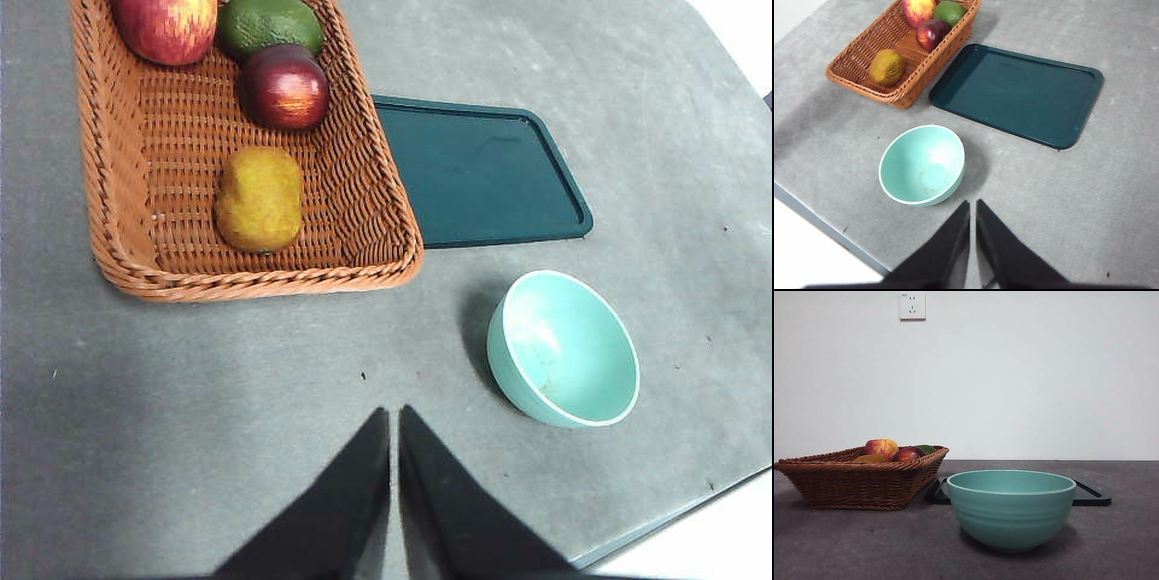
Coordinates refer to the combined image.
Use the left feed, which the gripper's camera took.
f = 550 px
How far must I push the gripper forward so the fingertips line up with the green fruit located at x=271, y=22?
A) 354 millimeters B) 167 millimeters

A)

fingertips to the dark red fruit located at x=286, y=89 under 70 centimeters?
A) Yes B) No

A)

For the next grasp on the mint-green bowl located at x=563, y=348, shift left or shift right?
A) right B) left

A)

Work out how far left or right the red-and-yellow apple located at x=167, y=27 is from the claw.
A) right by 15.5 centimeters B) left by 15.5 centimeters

B)

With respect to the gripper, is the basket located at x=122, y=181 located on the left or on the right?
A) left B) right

A)

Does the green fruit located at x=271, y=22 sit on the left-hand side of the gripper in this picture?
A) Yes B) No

A)

